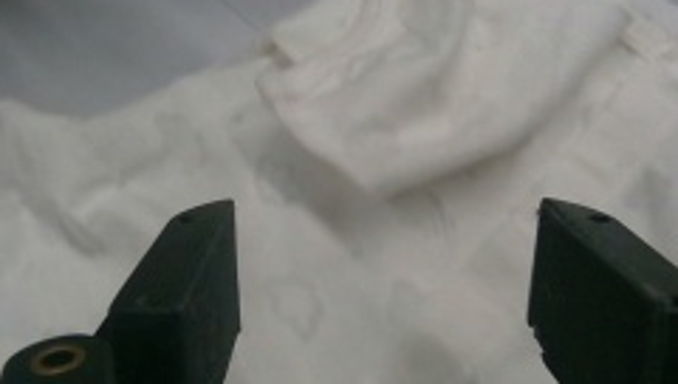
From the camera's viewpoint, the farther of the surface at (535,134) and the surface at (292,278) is the surface at (535,134).
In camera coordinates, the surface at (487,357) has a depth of 14.7 cm.
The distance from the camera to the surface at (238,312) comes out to 9.9 cm.
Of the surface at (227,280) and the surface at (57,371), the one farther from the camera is the surface at (227,280).
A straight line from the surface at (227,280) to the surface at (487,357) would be 8.1 cm long.
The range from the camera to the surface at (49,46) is 23.2 cm.
